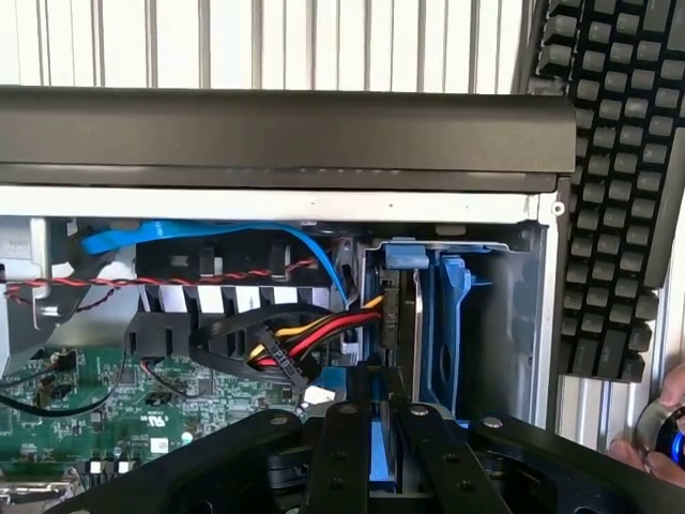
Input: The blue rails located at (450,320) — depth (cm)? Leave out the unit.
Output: 20.4
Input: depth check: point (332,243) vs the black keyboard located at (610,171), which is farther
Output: black keyboard located at (610,171)
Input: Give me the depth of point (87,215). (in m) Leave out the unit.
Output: 0.154
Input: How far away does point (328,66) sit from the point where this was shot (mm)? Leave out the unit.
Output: 319
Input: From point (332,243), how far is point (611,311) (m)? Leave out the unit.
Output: 0.222
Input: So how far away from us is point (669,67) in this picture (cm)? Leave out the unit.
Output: 28.7
